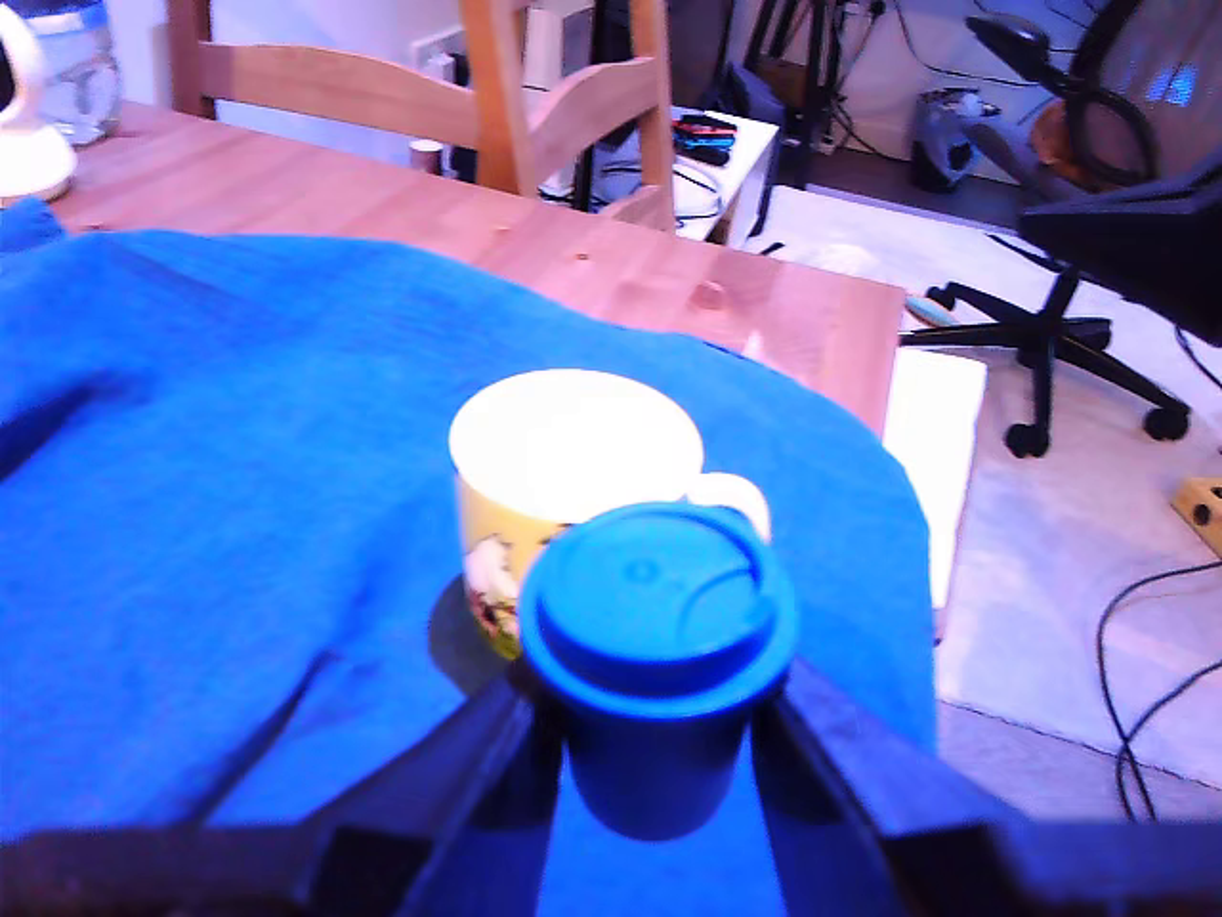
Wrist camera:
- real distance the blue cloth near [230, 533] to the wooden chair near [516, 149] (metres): 0.454
